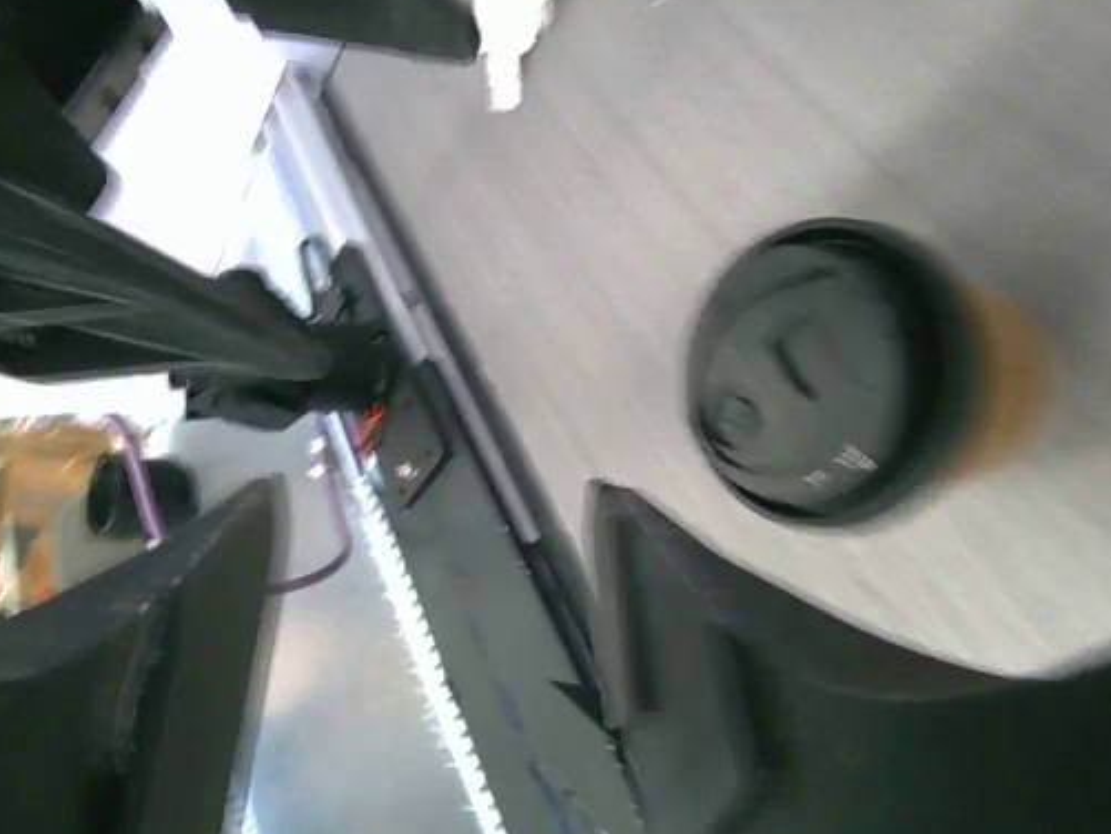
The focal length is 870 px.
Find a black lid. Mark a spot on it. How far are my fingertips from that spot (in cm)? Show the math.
Where the fingertips would meet: at (439, 501), depth ≈ 14.9 cm
Black lid: at (819, 402), depth ≈ 22.8 cm
Ahead = object depth − fingertip depth = 22.8 − 14.9 = 7.9 cm
Right of the fingertips ≈ 9.9 cm
Down from the fingertips ≈ -1.6 cm
Distance = √(ahead² + right² + down²) = √(7.9² + 9.9² + (-1.6)²) = 12.8 cm
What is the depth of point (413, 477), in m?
0.56
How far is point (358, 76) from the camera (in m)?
0.65
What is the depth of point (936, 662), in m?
0.07
